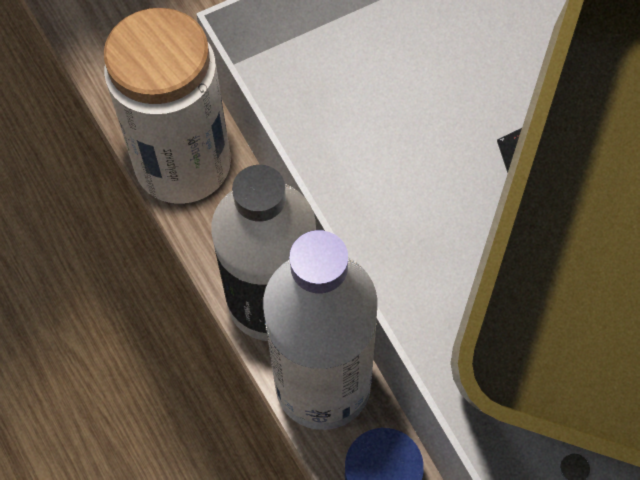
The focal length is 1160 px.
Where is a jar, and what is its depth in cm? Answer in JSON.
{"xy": [168, 104], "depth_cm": 71.9}
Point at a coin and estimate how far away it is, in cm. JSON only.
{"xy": [574, 467], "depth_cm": 74.2}
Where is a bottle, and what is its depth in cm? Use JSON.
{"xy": [256, 240], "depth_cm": 67.4}
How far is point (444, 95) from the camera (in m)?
0.868
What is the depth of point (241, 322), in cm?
77.5
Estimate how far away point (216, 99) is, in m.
0.753
